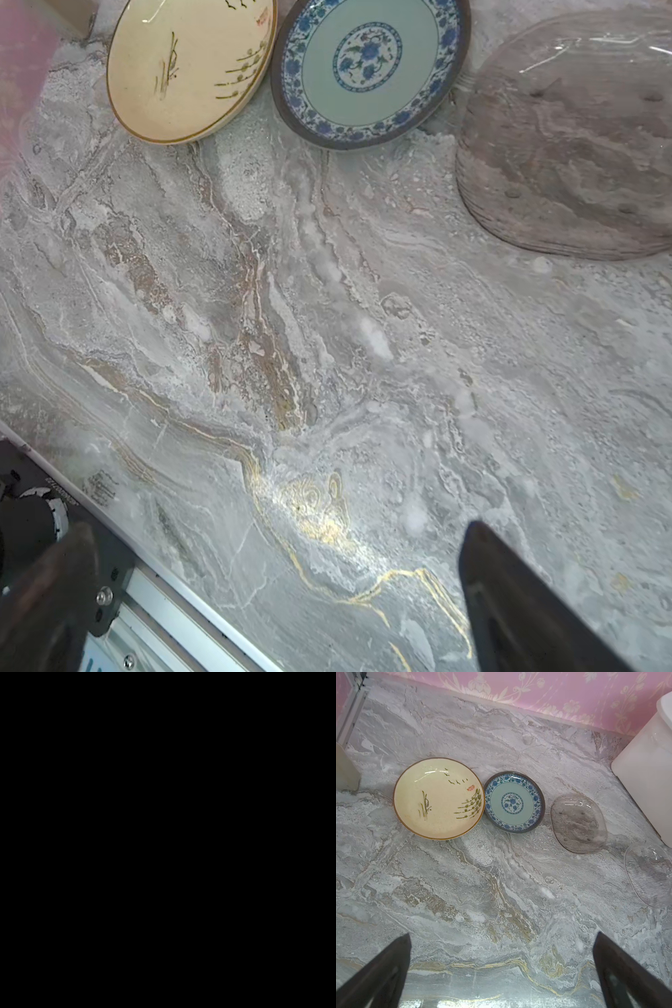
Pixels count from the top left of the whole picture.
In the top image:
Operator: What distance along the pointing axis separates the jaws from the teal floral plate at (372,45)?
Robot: around 33.4 cm
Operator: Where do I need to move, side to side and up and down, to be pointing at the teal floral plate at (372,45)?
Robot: right by 8.0 cm, then up by 8.9 cm
